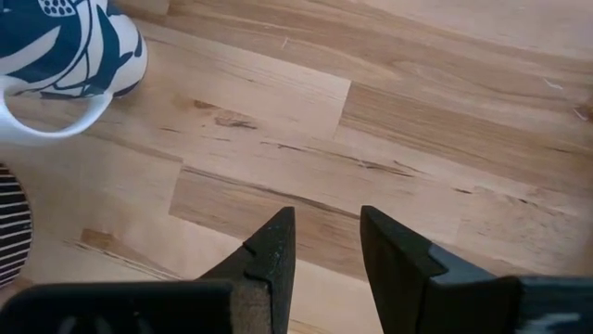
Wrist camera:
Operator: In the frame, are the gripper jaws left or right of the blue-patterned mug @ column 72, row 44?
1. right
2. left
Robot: 1
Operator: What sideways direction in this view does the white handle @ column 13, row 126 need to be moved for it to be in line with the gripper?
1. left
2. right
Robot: 2
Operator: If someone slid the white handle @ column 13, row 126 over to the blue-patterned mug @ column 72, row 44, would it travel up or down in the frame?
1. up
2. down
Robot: 1
